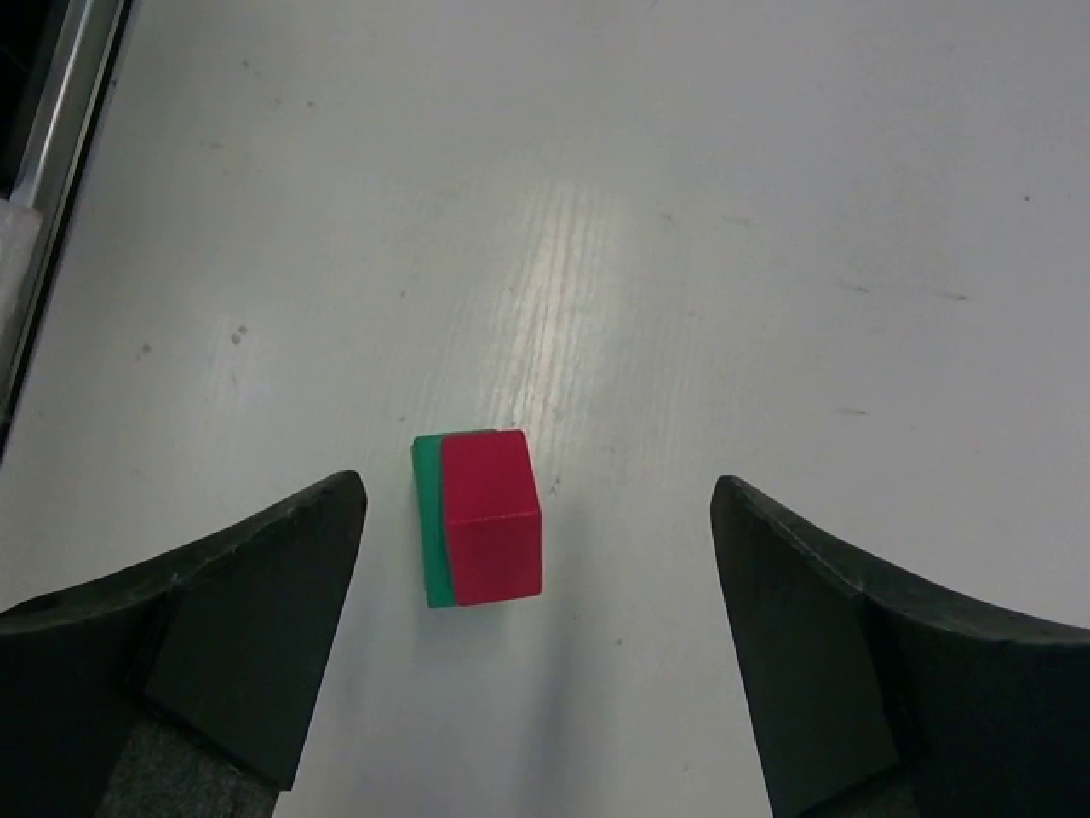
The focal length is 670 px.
the red block overall length (centimetres):
6
range to the red block (centimetres):
21
breadth of the red block (centimetres):
3
